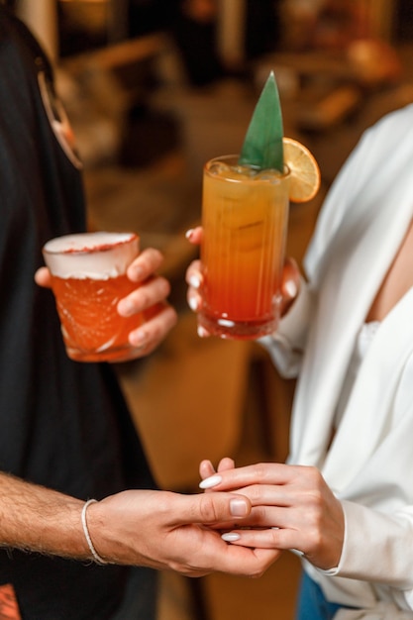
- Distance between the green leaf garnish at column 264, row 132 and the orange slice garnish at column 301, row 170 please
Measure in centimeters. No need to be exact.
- It's about 7 cm.
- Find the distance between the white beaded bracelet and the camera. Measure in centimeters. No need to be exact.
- I'd say 97 cm.
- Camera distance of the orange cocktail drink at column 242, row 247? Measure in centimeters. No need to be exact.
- About 105 cm.
